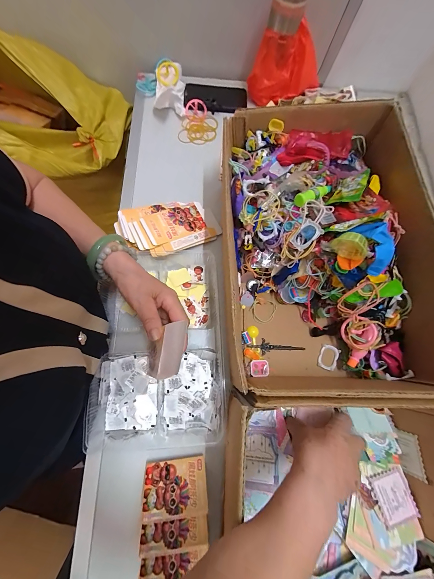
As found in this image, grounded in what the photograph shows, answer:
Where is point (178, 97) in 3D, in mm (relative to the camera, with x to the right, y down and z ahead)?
(-93, -451, 552)

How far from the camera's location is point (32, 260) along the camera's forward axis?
27.3cm

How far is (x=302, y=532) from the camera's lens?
0.625 feet

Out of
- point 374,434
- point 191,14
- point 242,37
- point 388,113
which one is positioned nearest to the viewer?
point 374,434

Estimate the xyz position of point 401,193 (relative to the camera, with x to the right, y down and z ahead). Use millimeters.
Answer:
(312, -159, 395)

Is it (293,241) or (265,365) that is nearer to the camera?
(293,241)

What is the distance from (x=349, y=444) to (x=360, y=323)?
0.175 meters

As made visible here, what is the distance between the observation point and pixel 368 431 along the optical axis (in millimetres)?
347

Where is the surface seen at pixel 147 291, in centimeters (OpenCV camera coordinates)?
(-9.2, 0.5, 28.9)

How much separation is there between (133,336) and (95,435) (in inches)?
6.30

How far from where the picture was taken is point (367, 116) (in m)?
0.391

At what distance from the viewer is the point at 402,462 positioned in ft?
1.130

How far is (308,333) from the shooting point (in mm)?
411

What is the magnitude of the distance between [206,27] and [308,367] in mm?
947

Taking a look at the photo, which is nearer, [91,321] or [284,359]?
[91,321]

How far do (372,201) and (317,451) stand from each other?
1.141 ft

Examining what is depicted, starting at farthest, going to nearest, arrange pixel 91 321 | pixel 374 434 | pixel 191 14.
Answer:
pixel 191 14 → pixel 374 434 → pixel 91 321

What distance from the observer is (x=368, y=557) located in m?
0.281

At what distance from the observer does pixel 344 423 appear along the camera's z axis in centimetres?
30.8

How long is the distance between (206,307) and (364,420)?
31.9 centimetres

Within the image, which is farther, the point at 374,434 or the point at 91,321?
the point at 374,434

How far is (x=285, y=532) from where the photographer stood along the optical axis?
19.2cm

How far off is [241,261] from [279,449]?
32.4cm
